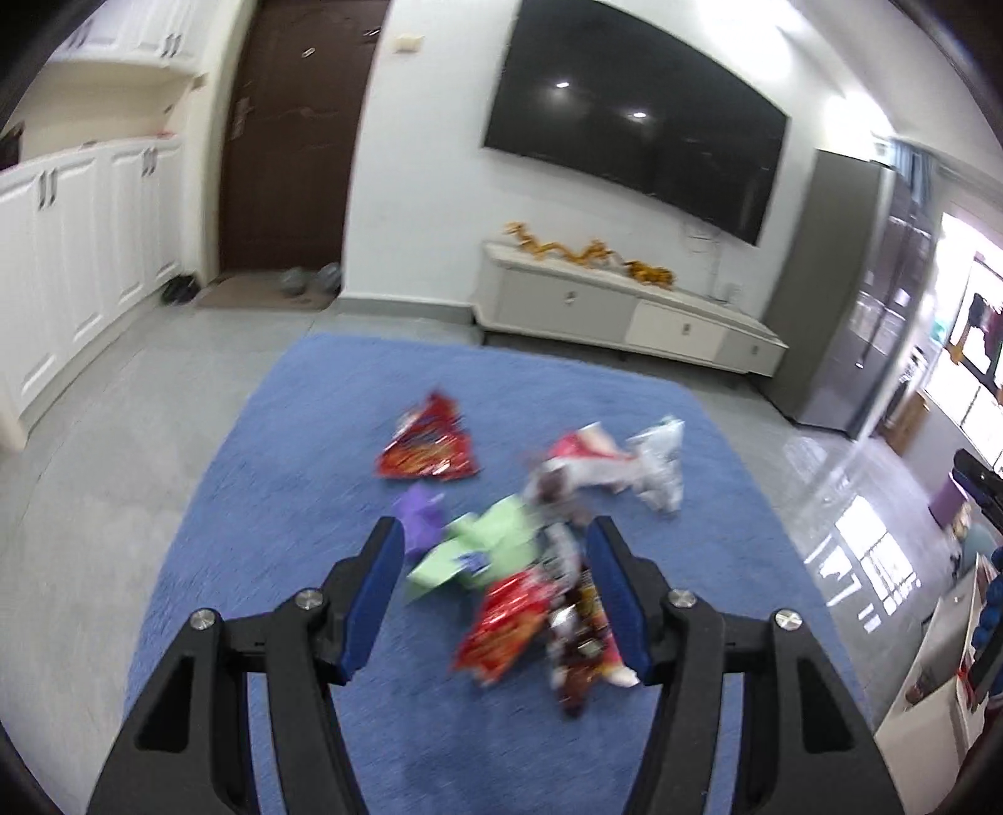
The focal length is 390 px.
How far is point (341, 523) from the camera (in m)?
0.255
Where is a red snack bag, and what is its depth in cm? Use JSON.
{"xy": [430, 445], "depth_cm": 31.3}
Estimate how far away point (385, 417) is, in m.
0.364
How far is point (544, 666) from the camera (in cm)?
20.2
